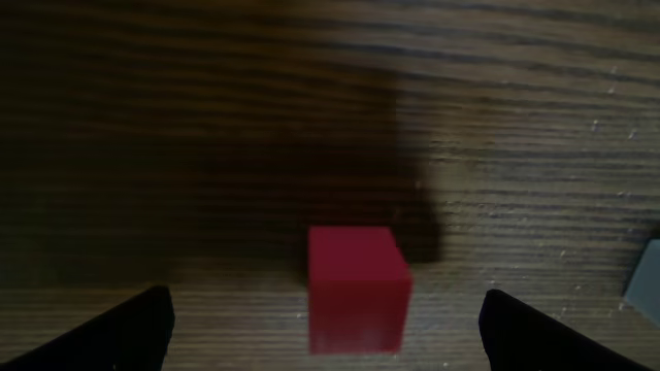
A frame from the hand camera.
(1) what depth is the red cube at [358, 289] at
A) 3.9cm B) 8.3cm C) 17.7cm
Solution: B)
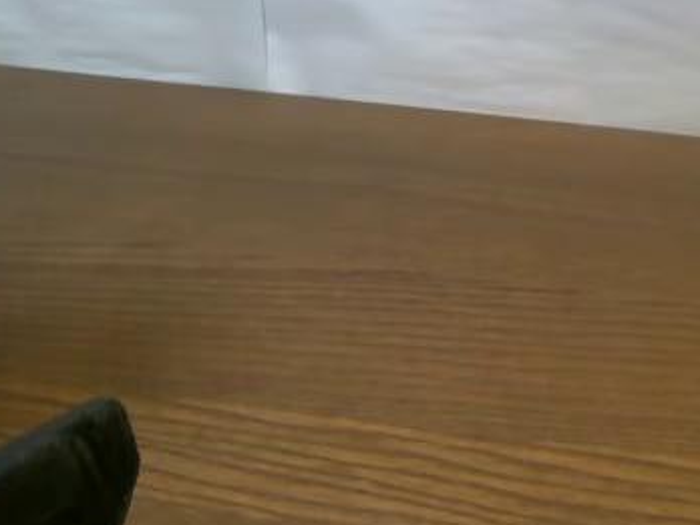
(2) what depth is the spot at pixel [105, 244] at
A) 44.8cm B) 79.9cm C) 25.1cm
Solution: A)
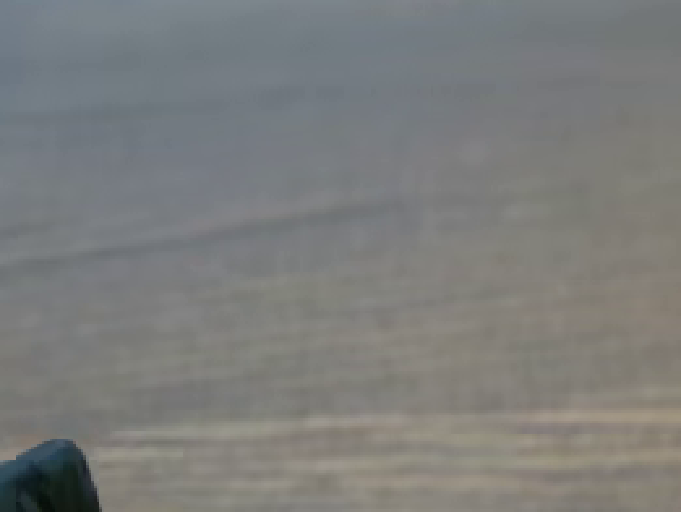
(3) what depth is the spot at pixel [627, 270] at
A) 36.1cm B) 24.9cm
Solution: A)
